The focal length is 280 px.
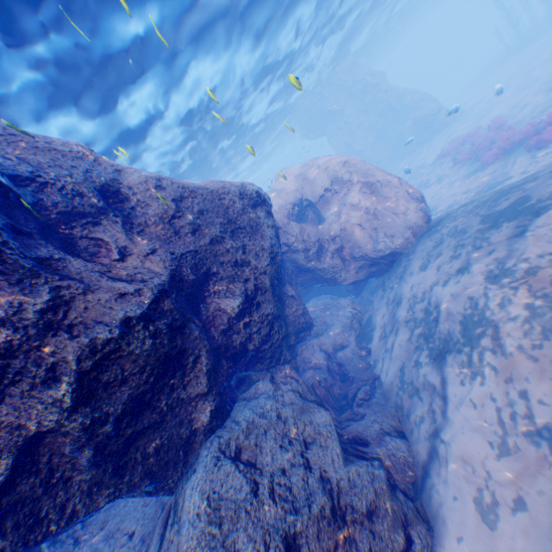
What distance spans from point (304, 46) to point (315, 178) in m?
14.3

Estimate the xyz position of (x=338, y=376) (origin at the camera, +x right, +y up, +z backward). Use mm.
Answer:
(2028, -3259, -8953)

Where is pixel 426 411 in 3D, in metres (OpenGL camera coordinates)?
(2.99, -2.70, -5.48)

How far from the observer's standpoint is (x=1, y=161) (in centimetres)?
395

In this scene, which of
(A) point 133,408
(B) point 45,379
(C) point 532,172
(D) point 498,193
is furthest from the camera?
(C) point 532,172

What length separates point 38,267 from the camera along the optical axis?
344 cm

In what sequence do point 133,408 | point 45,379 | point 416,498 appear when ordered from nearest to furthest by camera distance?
point 45,379 < point 133,408 < point 416,498

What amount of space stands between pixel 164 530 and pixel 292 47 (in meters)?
23.9

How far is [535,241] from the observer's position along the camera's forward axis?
5.26 metres

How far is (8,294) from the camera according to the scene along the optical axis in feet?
9.96

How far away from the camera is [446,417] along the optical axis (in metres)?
5.01

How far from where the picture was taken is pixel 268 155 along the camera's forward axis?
4509cm

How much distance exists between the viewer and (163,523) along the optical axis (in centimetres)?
402

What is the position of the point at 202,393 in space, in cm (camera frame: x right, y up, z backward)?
(-121, -194, -454)

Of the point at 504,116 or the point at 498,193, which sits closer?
the point at 498,193

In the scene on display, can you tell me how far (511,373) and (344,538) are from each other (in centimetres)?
350

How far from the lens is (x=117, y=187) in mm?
5195

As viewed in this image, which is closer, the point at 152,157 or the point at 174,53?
the point at 174,53

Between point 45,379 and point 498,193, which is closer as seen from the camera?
point 45,379

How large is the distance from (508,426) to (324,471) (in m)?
2.81

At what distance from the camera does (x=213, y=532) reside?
3.43 meters

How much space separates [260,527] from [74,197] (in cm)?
553

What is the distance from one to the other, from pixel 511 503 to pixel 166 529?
4.74 meters
